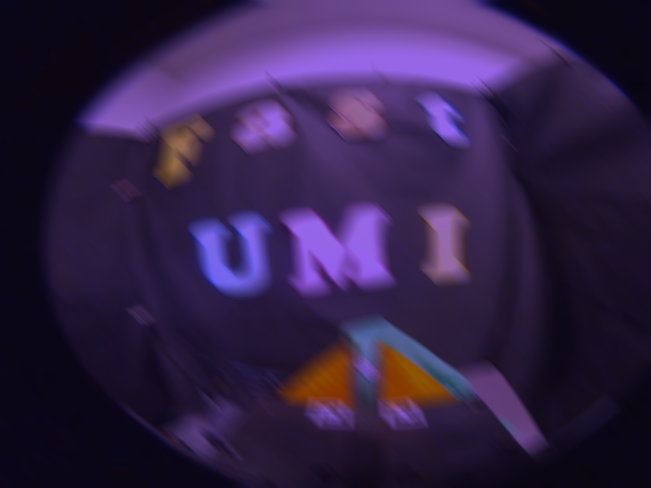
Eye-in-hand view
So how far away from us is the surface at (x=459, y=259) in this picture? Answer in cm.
76.9

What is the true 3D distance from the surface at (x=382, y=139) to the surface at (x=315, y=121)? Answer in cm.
28.4

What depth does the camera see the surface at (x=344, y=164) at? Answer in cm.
78.4

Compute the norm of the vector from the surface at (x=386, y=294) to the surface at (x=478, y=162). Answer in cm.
76.2

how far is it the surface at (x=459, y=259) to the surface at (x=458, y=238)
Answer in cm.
10.2

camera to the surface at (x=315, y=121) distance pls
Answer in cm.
77.6

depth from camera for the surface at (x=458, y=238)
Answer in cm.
76.4

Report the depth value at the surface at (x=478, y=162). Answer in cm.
72.6

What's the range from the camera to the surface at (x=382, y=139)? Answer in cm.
76.7

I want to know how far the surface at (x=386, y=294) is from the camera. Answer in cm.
80.3

